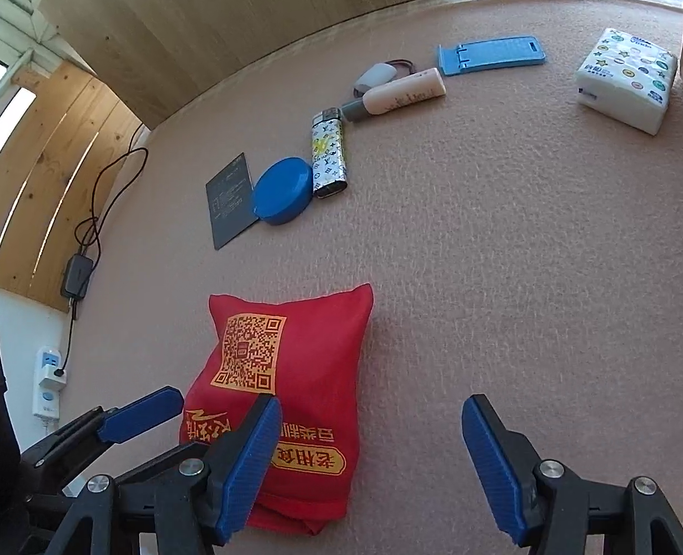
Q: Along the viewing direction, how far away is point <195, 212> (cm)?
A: 30.2 centimeters, roughly.
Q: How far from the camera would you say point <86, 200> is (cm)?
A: Estimated at 50.9 centimeters.
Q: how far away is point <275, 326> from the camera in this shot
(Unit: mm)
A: About 146 millimeters.
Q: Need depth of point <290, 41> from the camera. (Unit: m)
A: Around 0.365 meters.
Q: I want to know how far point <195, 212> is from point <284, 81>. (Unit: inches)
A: Roughly 6.5 inches.
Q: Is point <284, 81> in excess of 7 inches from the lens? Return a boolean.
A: True
